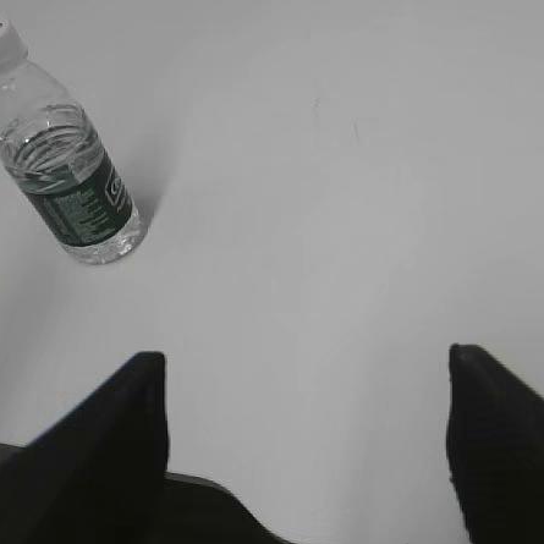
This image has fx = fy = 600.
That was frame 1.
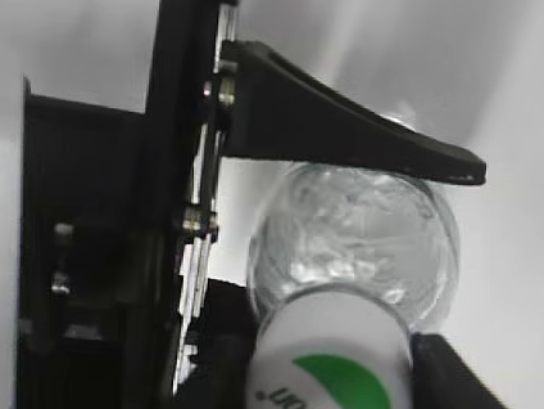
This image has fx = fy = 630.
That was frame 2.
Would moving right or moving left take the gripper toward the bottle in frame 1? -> Left.
